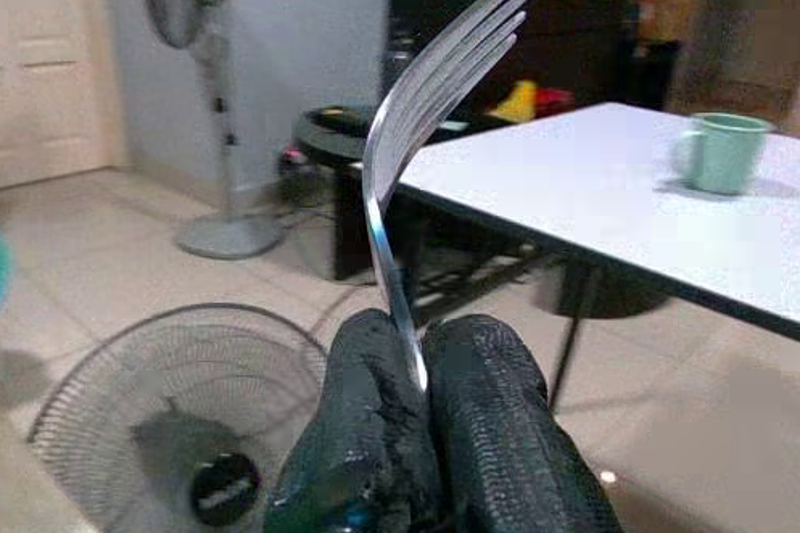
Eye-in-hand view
If we keep only the pixel columns to the left of the fan's center, is the mug's center kept?
=> No.
To guide a person at the camera from the mug to the fan, do I say go left or right?
=> Left.
Taking image rows numbered from the top, is the row of the mug minus the row of the fan negative or positive?
=> Negative.
